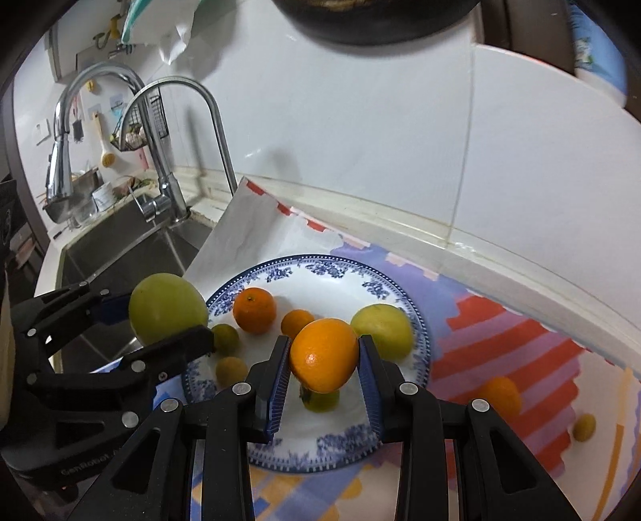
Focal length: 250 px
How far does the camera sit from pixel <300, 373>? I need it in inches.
4.2 inches
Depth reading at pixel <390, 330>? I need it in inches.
6.6 inches
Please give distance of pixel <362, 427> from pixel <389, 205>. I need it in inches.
8.7 inches
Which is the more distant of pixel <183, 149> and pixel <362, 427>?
Pixel <183, 149>
